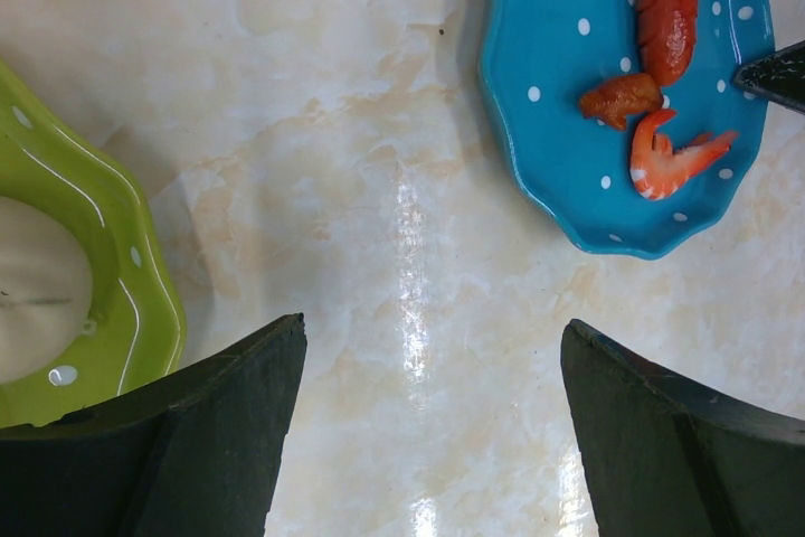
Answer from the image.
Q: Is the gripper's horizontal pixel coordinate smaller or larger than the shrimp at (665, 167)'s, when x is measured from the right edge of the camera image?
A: Larger
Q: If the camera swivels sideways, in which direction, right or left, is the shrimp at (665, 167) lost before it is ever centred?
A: Left
